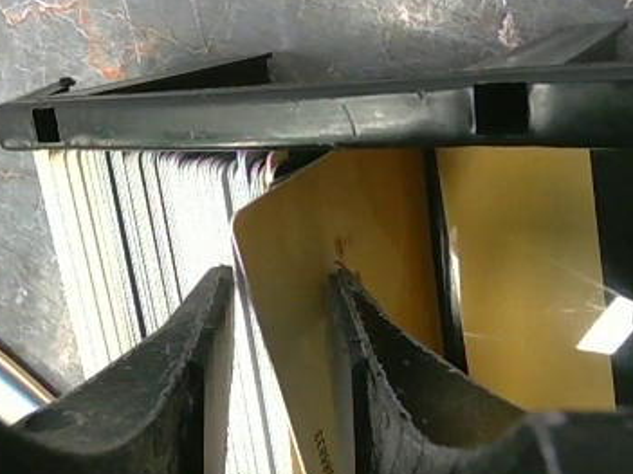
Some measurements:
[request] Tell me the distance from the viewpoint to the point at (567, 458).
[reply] Looks like 1.4 in.
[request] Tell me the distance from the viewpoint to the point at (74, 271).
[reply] Looks like 7.2 in.
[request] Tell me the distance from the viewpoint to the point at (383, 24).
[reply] Looks like 7.1 in.
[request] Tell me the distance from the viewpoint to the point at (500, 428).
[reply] Looks like 2.9 in.
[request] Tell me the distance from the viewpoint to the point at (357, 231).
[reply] Looks like 6.2 in.
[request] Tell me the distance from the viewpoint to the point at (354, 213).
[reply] Looks like 6.1 in.
